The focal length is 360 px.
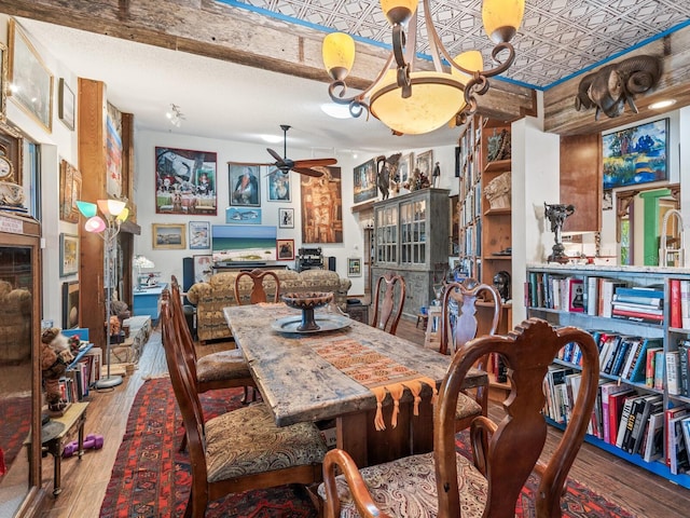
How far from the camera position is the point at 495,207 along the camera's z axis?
297 centimetres

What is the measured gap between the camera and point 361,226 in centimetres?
923

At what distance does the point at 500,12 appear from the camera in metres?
1.28

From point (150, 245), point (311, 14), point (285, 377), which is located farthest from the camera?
point (150, 245)

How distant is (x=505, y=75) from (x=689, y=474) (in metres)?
2.56

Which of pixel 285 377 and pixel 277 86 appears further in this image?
pixel 277 86

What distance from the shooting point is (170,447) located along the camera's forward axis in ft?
7.01

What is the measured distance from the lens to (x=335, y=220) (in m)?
9.15

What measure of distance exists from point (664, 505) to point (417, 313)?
408cm

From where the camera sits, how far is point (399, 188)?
23.1 feet

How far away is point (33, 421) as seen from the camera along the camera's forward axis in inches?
59.8

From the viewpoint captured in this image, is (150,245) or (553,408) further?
(150,245)

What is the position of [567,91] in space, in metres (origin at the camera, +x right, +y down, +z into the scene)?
(1.61, -1.21, 2.59)

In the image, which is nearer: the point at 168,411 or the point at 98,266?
the point at 168,411

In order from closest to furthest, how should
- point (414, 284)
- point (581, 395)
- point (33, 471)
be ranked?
1. point (581, 395)
2. point (33, 471)
3. point (414, 284)

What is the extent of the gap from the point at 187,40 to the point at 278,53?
18.5 inches

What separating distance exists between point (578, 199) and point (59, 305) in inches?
173

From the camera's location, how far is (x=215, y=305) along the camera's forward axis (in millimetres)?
4430

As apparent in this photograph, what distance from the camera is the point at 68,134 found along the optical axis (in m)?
3.47

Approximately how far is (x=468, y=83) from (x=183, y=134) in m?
7.39

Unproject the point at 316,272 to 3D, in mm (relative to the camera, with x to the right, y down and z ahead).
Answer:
(-396, 187, 4977)

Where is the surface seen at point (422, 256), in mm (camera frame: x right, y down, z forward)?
(1227, -43, 5707)

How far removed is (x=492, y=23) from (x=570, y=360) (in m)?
2.02
